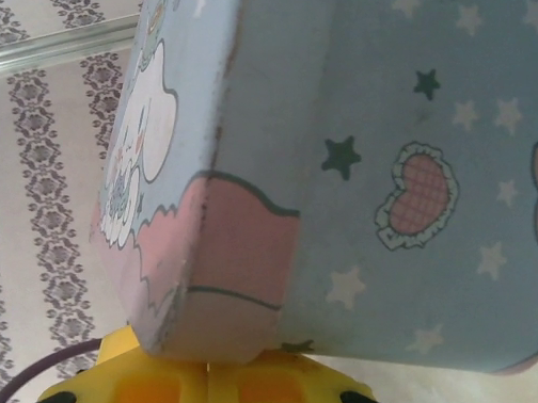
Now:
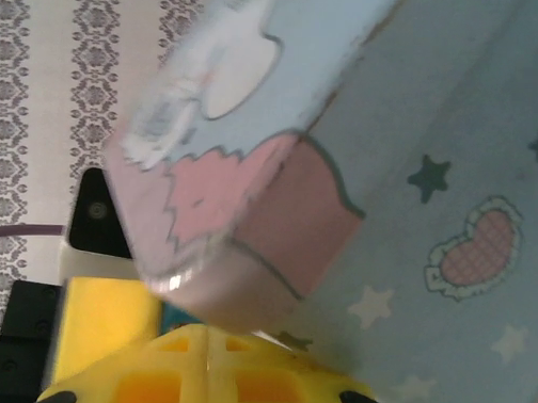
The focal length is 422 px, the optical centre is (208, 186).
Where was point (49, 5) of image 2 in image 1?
[81, 170]
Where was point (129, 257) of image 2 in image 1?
hidden
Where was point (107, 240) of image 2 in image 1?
hidden
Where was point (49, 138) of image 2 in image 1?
[107, 286]
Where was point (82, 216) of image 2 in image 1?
hidden
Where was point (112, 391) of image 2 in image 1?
on the gripper
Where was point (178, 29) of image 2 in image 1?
hidden
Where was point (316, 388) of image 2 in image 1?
on the gripper
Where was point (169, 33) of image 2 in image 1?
hidden
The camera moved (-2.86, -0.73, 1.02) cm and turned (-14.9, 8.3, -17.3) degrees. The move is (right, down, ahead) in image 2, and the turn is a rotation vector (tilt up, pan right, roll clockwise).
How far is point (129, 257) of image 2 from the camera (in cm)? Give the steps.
Match in image 1: hidden, so can't triangulate
Depth ≈ 20.4 cm
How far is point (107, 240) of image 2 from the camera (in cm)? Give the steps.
Match in image 1: hidden, so can't triangulate
Depth ≈ 20.1 cm
